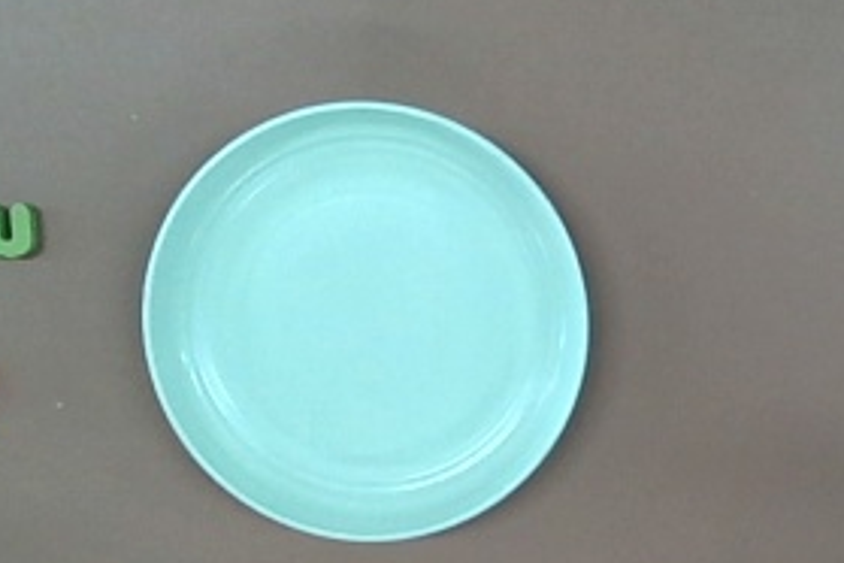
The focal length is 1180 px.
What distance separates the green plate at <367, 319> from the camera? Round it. about 54 centimetres
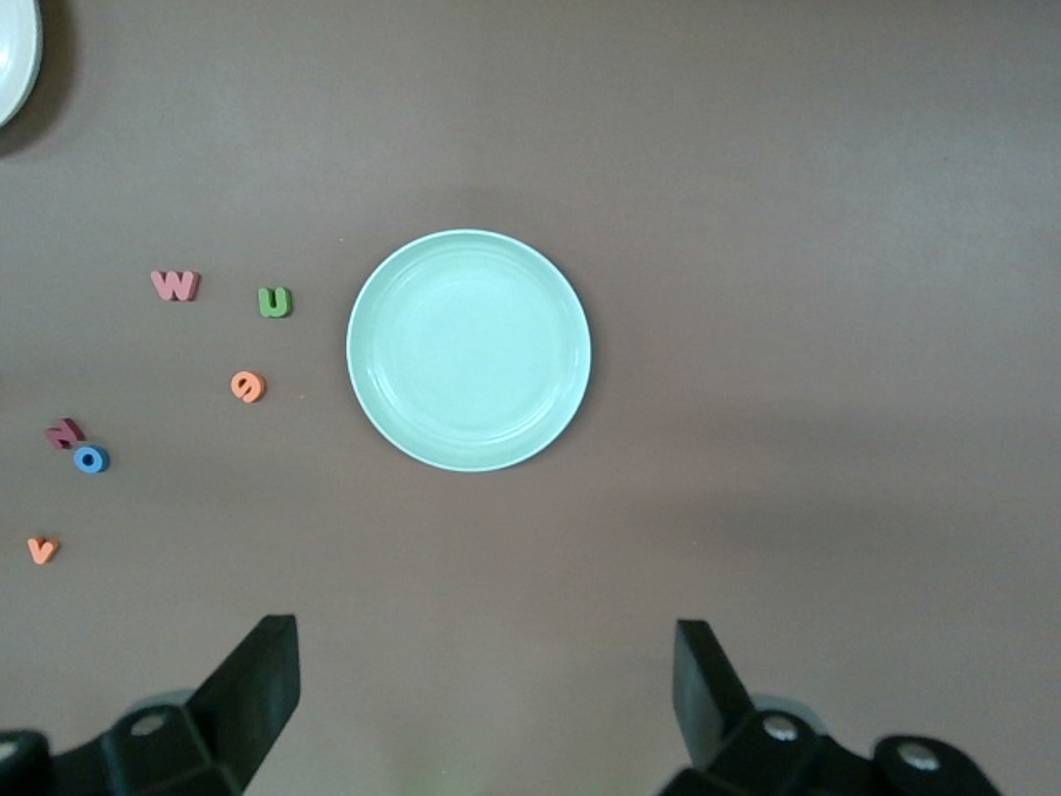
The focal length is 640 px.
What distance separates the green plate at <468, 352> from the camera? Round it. about 54 centimetres
